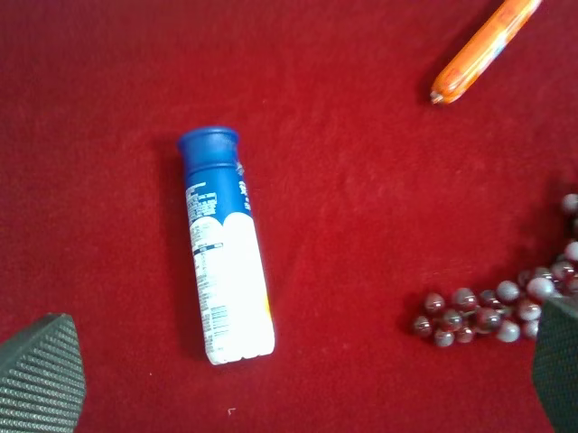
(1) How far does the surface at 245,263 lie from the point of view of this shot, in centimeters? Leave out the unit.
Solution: 39.9
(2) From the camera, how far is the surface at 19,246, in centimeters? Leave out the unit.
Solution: 41.7
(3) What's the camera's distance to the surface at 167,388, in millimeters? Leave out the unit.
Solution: 411
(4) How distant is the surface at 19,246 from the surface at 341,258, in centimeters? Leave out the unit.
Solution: 25.0
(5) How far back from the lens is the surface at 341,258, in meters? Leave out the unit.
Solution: 0.461
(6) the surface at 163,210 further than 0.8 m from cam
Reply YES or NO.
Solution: NO
